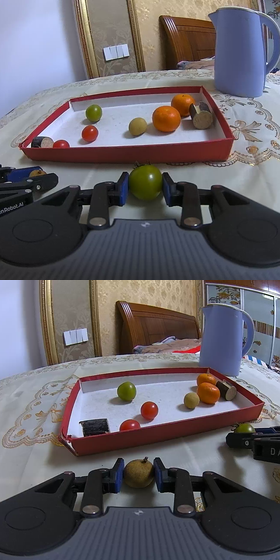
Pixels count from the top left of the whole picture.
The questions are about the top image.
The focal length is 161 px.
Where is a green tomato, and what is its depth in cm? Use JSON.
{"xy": [145, 184], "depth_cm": 12.5}
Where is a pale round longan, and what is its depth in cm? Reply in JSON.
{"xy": [137, 126], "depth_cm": 23.8}
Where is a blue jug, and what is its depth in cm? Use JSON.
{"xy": [242, 51], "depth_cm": 28.9}
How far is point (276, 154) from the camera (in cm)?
16.6
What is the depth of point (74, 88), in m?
0.60
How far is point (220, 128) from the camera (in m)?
0.21
